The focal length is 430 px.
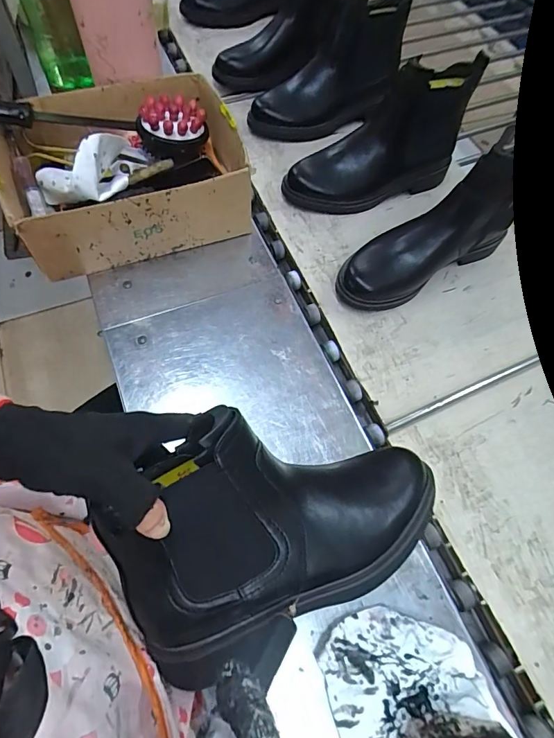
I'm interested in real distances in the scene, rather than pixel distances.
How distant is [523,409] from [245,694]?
451mm

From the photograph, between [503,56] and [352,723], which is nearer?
[352,723]

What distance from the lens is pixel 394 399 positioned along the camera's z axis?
1.727 feet

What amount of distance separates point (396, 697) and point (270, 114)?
746 mm

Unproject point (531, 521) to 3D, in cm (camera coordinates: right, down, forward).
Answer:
(26.7, 16.0, 47.2)

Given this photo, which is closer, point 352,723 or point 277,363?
point 352,723

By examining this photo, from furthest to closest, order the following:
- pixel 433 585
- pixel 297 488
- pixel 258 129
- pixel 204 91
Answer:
pixel 258 129 → pixel 204 91 → pixel 433 585 → pixel 297 488

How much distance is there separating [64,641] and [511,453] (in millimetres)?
464

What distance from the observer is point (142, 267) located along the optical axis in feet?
1.796

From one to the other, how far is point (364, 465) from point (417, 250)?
0.288 m

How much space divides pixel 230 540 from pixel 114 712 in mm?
123

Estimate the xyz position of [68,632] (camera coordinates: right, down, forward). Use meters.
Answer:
(-0.131, 0.165, 0.272)

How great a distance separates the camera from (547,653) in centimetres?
42.2

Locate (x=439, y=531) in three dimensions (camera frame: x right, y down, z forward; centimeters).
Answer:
(16.8, 16.8, 46.3)

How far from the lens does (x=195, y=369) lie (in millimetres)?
491

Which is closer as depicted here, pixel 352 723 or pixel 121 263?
pixel 352 723

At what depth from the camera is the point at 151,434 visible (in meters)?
0.301

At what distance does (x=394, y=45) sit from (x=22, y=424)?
729mm

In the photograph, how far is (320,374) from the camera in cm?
49.4

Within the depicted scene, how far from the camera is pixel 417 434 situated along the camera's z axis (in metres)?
0.512

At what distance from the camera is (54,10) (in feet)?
1.810

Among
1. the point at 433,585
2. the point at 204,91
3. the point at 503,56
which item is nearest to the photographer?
the point at 433,585

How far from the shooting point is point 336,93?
0.668m
